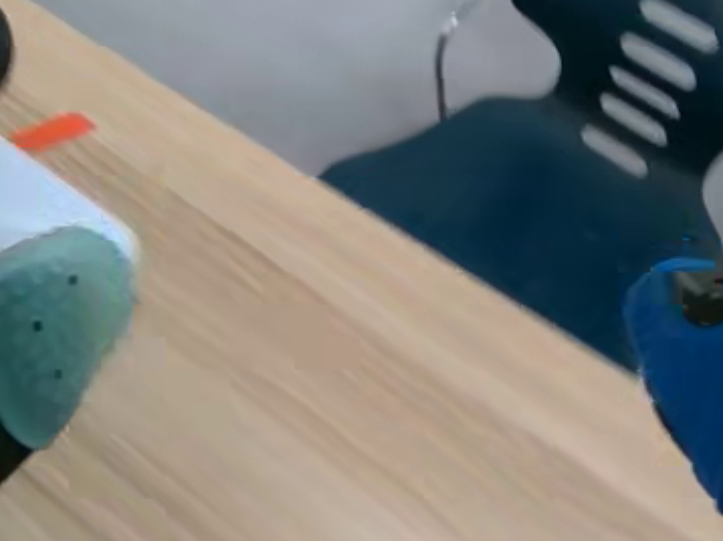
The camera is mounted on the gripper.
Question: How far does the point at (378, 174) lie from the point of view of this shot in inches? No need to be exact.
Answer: 40 inches

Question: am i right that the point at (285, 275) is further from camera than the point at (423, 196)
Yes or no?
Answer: no

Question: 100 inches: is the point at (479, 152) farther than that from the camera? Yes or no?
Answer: no

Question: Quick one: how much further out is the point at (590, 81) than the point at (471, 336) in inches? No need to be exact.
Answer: 27 inches

